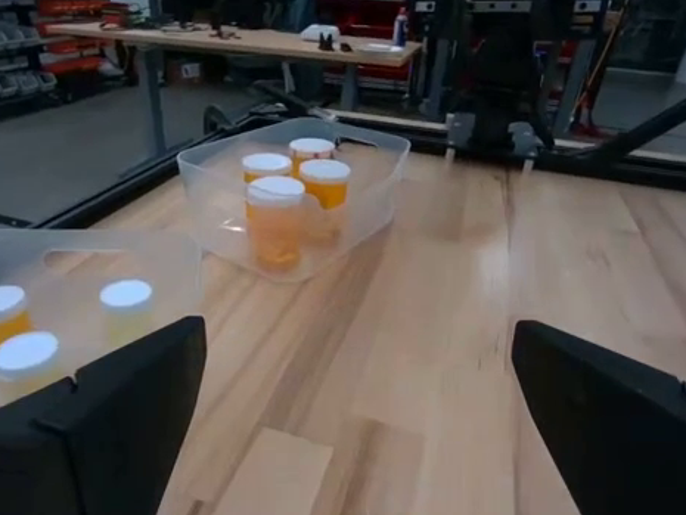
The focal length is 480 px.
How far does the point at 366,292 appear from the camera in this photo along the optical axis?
15.36 inches

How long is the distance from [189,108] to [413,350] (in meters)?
3.751

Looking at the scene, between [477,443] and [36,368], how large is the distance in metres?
0.228

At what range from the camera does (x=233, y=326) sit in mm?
339

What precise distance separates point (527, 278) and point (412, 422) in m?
0.211

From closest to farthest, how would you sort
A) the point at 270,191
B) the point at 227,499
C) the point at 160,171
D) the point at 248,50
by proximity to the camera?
the point at 227,499 < the point at 270,191 < the point at 160,171 < the point at 248,50

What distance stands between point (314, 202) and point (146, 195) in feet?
0.821

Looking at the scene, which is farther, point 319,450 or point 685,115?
point 685,115

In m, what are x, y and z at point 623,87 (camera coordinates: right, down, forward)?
(2.416, -1.464, 4.186)

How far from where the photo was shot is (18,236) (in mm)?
271

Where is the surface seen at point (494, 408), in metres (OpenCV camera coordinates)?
(0.093, 0.092, 0.294)

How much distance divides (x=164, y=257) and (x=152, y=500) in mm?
225

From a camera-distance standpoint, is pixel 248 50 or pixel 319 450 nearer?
pixel 319 450

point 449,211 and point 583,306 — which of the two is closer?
point 583,306

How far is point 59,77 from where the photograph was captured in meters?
3.823

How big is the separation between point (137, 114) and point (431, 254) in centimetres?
381.4

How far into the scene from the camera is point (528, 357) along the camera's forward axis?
102 mm

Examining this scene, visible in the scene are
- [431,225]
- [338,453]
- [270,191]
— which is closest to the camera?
[338,453]

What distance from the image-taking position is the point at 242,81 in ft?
13.869

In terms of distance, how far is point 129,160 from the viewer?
282.0cm

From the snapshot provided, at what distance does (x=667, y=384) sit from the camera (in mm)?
75

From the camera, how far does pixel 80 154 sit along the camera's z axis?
2.828m

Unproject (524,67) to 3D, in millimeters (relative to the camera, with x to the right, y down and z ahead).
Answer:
(231, -242, 616)
